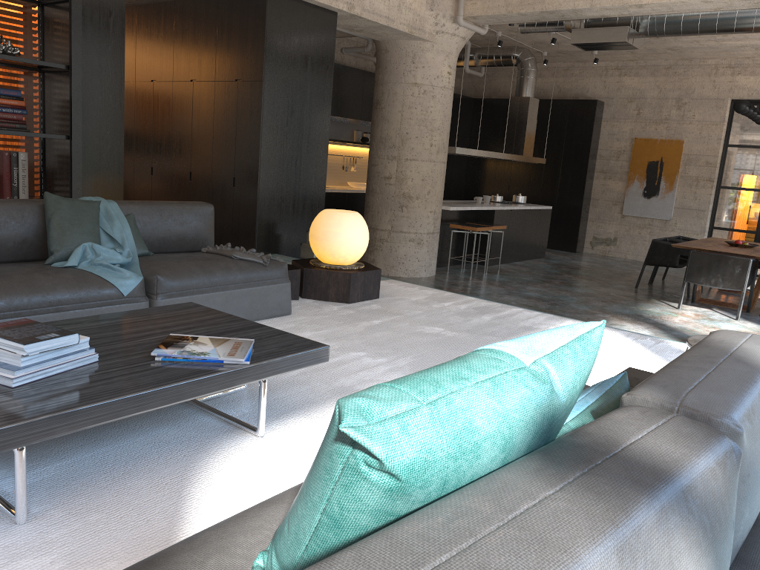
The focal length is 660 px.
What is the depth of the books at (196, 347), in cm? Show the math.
Opposite edges: (155, 348), (251, 353)
True size ≈ 35.4 cm
Size in pixels = √((251 − 155)² + (353 − 348)²) = 96 px
Distance from the camera = focal length × true size ÷ size in pixels = 660 × 35.4 ÷ 96 = 243.4 cm
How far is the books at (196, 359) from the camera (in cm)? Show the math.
Opposite edges: (155, 360), (252, 352)
True size ≈ 35.4 cm
Size in pixels = √((252 − 155)² + (360 − 352)²) = 97 px
Distance from the camera = focal length × true size ÷ size in pixels = 660 × 35.4 ÷ 97 = 240.9 cm
